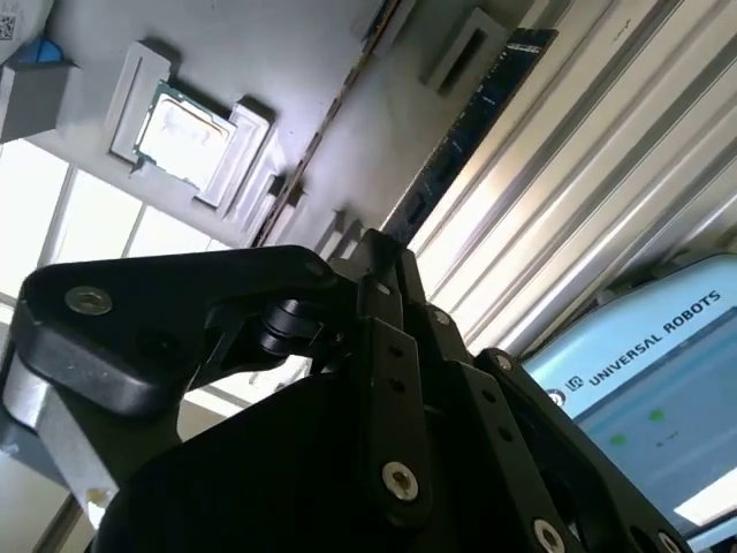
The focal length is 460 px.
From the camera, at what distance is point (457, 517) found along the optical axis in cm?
6.9

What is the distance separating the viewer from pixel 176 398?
71 mm

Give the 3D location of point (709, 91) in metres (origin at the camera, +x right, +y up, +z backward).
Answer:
(0.164, 0.088, -0.216)

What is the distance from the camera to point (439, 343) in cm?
10.5

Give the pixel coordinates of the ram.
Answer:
(478, 121)

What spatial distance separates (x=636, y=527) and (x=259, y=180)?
201mm

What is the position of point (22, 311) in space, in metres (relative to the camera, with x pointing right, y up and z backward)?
(-0.051, -0.005, -0.066)

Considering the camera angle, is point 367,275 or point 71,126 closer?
point 367,275

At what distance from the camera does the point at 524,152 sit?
0.230 meters

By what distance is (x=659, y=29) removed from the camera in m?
0.203

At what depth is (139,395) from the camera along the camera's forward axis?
66 millimetres

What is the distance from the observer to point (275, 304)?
103 millimetres

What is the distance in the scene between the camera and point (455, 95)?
20.7 centimetres

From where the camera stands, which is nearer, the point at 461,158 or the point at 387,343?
the point at 387,343

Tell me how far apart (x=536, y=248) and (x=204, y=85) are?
0.190m

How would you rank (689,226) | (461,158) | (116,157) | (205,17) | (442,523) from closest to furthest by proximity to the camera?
(442,523) < (461,158) < (205,17) < (116,157) < (689,226)

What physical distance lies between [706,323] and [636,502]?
0.206 meters
